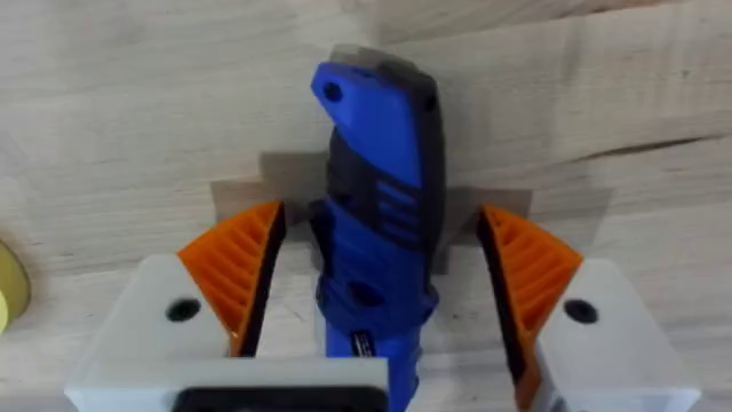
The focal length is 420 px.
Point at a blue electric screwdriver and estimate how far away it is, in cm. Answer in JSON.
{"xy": [378, 216], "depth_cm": 17.6}
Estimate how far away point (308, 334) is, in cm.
24.6
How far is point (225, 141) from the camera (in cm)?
18.9
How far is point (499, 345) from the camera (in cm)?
25.0
